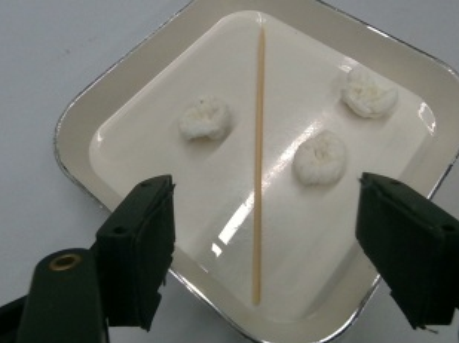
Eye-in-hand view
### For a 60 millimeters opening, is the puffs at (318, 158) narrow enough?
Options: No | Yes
Yes

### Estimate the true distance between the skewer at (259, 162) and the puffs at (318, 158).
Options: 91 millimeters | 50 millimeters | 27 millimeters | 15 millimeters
27 millimeters

